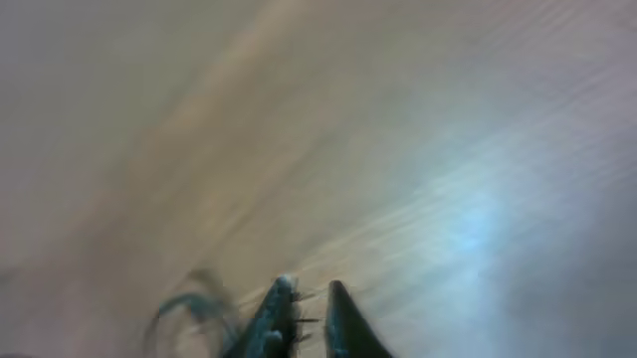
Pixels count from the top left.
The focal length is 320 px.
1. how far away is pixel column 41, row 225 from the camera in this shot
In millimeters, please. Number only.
732
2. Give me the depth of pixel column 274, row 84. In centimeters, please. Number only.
45.3
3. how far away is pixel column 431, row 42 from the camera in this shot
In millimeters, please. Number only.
339
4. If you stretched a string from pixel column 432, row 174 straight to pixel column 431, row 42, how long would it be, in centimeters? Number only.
14.2
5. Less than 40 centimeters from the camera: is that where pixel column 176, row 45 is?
no
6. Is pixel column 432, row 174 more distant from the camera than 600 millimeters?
no
